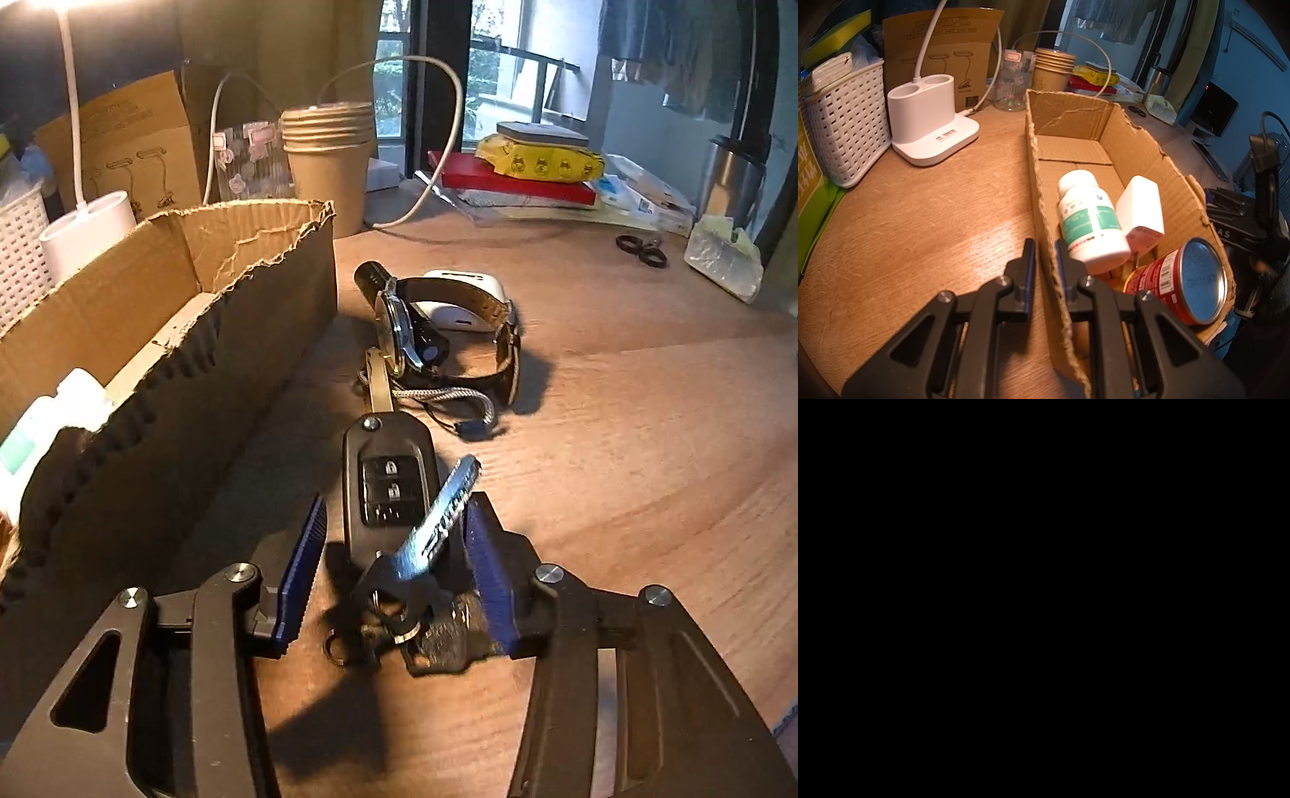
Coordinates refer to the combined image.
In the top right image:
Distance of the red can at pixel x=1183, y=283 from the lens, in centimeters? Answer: Approx. 6.9 centimeters.
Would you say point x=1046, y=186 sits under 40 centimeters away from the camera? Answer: Yes.
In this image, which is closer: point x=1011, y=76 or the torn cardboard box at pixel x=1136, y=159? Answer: The torn cardboard box at pixel x=1136, y=159.
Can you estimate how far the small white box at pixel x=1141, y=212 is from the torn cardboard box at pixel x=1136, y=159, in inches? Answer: Approx. 3.5 inches.
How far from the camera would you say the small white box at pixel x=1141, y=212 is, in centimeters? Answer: Approx. 12.3 centimeters.
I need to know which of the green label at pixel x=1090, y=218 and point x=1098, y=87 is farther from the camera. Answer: Point x=1098, y=87.
